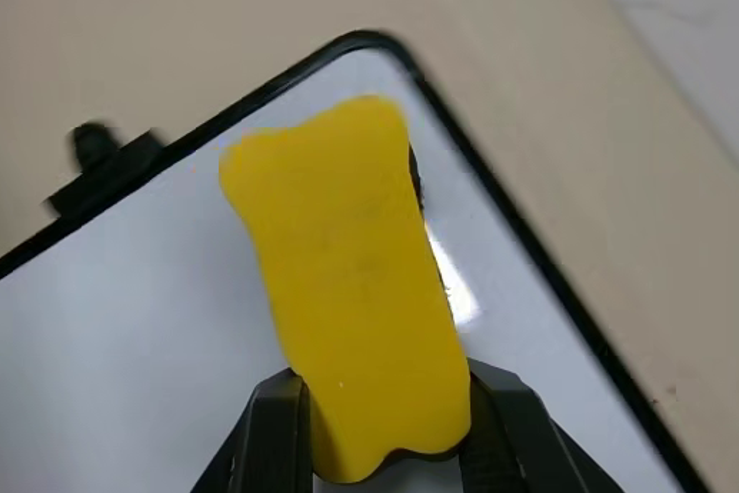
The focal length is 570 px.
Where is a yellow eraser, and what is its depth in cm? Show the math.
Location: (322, 193)
Endpoints: (303, 124), (410, 450)
Span in the image = sqrt((410 - 303)^2 + (450 - 124)^2) = 343 px
Real span: about 5.7 cm
Depth = focal length * real span / span in the image = 570 * 5.7 / 343 = 9.5 cm
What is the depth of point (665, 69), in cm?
12.1
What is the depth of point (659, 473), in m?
0.10
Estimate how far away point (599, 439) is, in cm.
10.1
